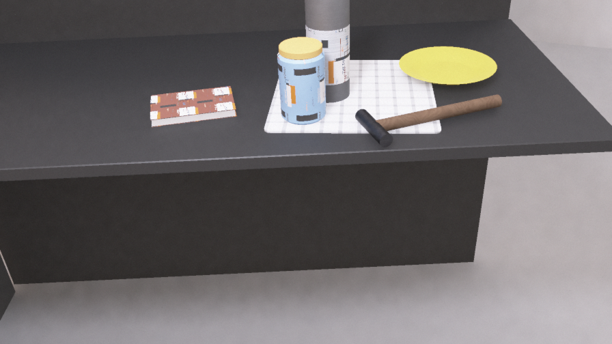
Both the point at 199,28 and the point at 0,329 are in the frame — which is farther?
the point at 0,329

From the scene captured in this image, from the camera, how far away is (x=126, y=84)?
139.3cm

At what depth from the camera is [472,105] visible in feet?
3.887

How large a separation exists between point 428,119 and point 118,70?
76.1 centimetres

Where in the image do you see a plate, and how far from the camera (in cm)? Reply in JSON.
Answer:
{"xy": [447, 65], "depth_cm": 139.2}

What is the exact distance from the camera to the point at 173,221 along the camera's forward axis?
205.9cm

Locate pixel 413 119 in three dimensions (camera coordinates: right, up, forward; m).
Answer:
(0.203, 0.100, 1.150)

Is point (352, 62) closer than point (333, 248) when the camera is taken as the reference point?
Yes

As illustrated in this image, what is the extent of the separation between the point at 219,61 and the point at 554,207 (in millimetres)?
1601

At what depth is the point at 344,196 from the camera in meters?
2.022

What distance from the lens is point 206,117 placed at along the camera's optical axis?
1.226m

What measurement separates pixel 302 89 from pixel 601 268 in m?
1.527

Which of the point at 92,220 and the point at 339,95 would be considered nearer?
the point at 339,95

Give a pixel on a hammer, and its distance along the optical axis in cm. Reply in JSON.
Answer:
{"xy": [421, 117], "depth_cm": 115.5}

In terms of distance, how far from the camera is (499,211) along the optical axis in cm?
243.8

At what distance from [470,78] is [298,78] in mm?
424

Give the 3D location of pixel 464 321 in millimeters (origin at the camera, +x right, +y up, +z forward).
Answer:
(511, -480, 1959)

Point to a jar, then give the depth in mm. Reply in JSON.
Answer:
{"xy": [302, 80], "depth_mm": 1131}

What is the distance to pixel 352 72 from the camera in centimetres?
139.4

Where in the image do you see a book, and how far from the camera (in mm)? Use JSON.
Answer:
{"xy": [192, 106], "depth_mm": 1244}

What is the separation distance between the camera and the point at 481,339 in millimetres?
1893
